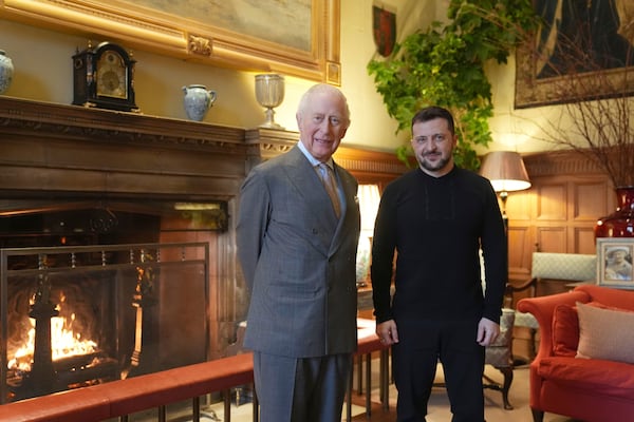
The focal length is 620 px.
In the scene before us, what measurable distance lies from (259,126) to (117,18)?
3.32 feet

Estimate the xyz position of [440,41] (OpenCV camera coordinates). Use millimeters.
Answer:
(984, -1355, 4918)

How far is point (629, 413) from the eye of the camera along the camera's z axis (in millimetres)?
2852

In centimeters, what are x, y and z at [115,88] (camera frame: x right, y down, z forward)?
(-98, -60, 301)

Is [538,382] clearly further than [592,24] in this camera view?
No

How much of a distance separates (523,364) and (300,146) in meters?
3.67

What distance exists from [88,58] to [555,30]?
12.4 ft

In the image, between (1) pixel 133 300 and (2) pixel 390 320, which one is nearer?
(2) pixel 390 320

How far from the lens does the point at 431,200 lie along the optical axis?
2002mm

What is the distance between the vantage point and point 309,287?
5.04 ft

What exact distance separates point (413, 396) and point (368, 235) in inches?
86.7

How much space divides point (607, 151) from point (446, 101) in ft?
4.16

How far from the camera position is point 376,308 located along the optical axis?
6.72ft

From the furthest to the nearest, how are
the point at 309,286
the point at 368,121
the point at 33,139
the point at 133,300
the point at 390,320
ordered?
the point at 368,121 > the point at 133,300 > the point at 33,139 > the point at 390,320 > the point at 309,286

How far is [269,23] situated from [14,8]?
159cm

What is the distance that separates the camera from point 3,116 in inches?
101

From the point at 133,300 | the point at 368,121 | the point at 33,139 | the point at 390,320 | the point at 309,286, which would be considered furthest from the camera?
the point at 368,121

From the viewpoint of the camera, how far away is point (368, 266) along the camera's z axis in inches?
166

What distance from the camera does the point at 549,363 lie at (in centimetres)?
309

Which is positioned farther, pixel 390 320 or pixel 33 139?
pixel 33 139

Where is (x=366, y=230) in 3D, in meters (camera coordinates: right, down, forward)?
(0.33, 0.13, 4.11)

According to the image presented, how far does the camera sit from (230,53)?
3576 mm

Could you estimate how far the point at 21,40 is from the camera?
2799 millimetres
